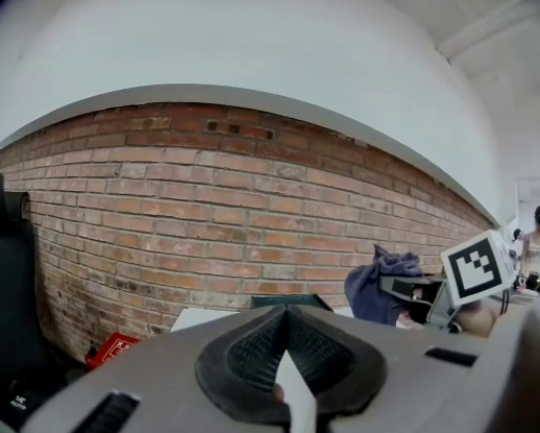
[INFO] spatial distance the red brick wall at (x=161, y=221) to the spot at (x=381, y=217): 0.841 m.
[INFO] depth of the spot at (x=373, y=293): 0.207 m.
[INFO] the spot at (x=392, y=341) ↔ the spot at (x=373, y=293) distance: 0.212 m.
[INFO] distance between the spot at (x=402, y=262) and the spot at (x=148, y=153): 0.744 m.
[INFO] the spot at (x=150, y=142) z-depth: 0.464 m.
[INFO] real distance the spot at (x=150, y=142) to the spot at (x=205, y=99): 0.243 m.
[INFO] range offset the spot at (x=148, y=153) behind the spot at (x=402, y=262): 0.277 m.
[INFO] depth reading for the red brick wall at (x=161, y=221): 0.475 m.
